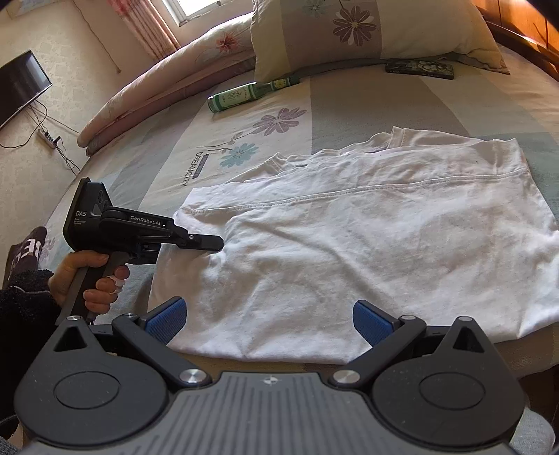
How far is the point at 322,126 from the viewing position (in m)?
0.398

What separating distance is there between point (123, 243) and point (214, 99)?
499mm

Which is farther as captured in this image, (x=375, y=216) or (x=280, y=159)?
(x=280, y=159)

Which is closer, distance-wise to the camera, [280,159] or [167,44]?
[280,159]

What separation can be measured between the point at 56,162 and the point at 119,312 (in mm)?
1843

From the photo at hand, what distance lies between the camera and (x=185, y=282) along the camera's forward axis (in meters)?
0.296

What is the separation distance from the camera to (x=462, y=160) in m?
0.237

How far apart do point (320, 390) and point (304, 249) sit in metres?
0.209

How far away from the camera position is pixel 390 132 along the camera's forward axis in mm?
327

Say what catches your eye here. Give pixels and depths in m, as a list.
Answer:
- white T-shirt (367, 245): 0.233 m
- flowered bedsheet (244, 116): 0.549 m

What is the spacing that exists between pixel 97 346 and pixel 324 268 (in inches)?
8.04

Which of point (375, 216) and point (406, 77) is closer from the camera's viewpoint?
point (375, 216)

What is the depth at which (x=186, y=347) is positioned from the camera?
0.249 metres

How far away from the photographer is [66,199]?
883 mm

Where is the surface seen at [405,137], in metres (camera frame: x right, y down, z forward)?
(0.181, -0.138, 0.296)

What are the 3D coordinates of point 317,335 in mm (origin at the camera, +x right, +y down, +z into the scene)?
(40, 81, 209)

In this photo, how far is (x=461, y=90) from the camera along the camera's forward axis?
330 mm

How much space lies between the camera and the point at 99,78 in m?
1.690
